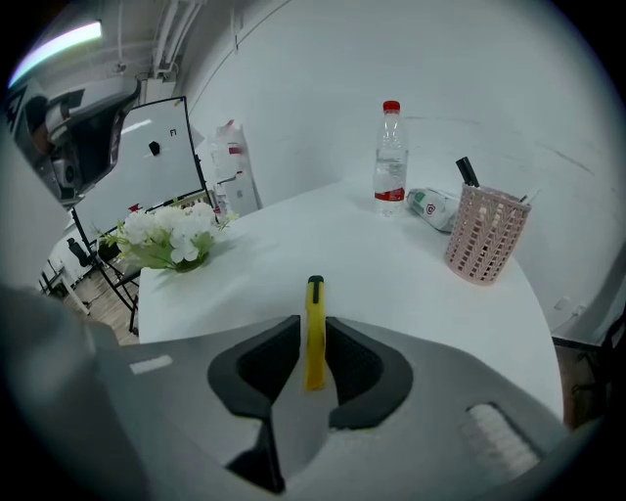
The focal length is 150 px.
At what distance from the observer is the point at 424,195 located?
0.833 feet

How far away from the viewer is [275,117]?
2.593 ft

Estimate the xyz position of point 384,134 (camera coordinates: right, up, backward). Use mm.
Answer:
(129, 207, -216)

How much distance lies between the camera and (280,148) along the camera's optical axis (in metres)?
0.901

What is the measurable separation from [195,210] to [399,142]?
366mm

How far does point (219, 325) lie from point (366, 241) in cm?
21.6

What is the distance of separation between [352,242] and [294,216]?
0.564 feet

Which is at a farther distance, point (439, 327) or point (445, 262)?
point (445, 262)

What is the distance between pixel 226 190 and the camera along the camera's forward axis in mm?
1062

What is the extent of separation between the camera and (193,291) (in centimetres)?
16.0

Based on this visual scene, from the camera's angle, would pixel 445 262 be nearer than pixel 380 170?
Yes

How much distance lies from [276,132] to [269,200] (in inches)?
21.59

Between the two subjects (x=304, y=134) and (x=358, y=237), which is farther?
(x=304, y=134)

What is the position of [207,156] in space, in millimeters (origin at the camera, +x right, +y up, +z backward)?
(-946, 819, -1026)

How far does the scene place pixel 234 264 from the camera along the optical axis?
203 millimetres

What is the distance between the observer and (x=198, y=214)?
18.6 centimetres

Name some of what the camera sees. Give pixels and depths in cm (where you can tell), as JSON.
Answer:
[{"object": "pink basket", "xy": [485, 235]}, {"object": "packet", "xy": [429, 207], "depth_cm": 23.5}, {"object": "yellow knife", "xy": [315, 312], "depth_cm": 11.3}, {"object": "black pen", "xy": [468, 171]}, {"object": "bottle", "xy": [390, 158], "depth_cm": 23.0}]

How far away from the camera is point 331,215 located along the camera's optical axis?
32.4 centimetres
